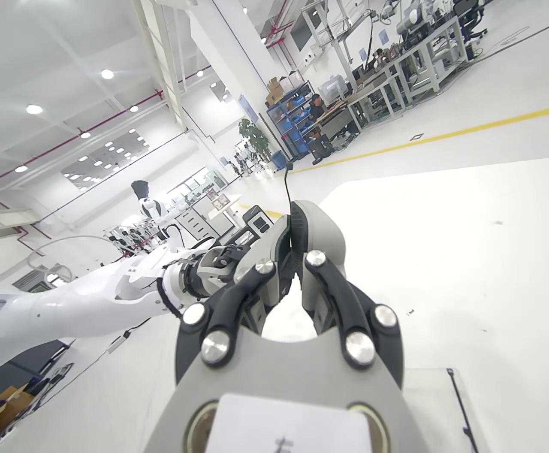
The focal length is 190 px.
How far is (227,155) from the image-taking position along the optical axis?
245.01 inches

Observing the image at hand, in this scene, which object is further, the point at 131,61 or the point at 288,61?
the point at 288,61

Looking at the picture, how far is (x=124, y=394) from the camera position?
164.4cm

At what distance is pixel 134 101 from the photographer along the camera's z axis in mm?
5628

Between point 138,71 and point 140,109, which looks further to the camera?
point 140,109

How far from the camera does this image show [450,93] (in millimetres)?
2754

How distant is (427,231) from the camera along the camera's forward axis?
0.375m

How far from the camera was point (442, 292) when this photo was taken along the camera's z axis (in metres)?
0.279

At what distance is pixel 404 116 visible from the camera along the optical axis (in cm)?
321.1

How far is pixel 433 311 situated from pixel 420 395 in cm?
10.2

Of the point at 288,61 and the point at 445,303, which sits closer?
the point at 445,303

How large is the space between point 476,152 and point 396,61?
2.598 metres

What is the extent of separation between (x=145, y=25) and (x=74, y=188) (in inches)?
171.74

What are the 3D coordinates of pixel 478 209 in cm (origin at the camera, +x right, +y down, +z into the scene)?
(34.3, -0.3, 34.9)

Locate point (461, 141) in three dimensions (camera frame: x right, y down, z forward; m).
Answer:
(1.565, -0.644, 1.756)

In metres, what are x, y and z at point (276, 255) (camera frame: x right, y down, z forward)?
(-0.007, 0.021, 0.094)

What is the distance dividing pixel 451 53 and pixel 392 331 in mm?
4877

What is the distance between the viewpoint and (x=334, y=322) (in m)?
0.070

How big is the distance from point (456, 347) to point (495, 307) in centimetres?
7.0

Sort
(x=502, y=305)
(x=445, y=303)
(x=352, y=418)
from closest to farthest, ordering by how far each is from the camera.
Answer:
(x=352, y=418) → (x=502, y=305) → (x=445, y=303)

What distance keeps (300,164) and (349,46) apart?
103.68 inches

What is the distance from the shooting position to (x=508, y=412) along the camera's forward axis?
170mm

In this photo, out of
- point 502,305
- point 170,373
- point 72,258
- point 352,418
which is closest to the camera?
point 352,418
